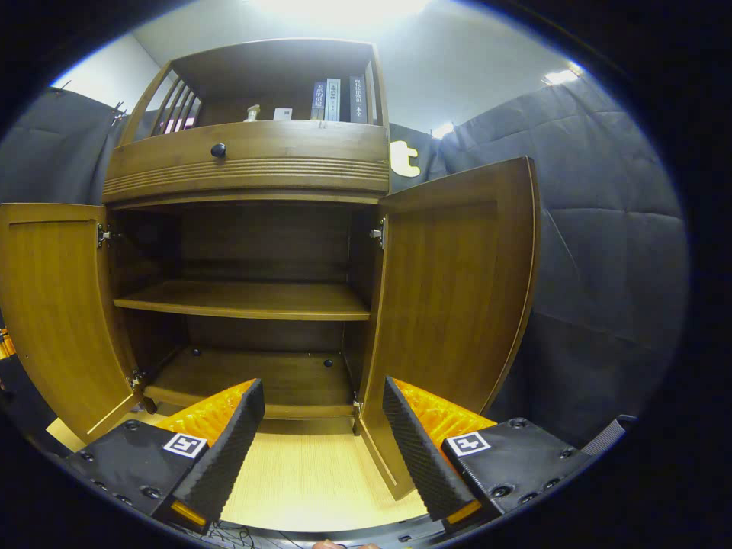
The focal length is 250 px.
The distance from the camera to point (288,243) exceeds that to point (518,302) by 53.7 cm.
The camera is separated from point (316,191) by 36.2 cm.
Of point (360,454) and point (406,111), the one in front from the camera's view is point (360,454).
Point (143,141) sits 24.8 cm from the camera.
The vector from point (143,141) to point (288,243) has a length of 51.3 cm.
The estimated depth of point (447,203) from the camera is 22.9 cm.
